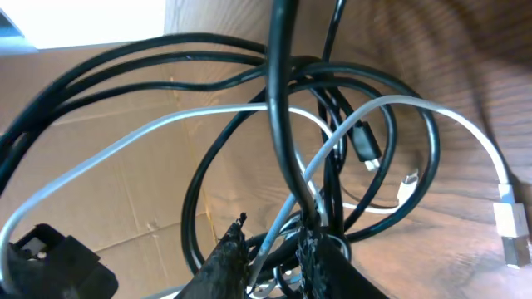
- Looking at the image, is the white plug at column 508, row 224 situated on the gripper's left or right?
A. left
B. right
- B
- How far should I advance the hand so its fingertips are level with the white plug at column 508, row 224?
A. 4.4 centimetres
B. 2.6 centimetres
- B
